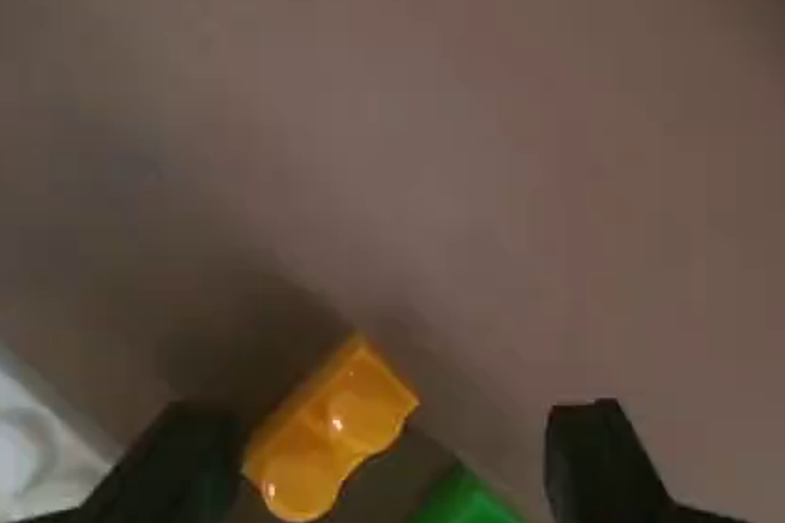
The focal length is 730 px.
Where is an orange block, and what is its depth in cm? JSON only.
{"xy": [344, 415], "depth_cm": 24.9}
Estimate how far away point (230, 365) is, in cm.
29.4
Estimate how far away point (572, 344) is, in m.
0.320
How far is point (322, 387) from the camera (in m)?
0.264
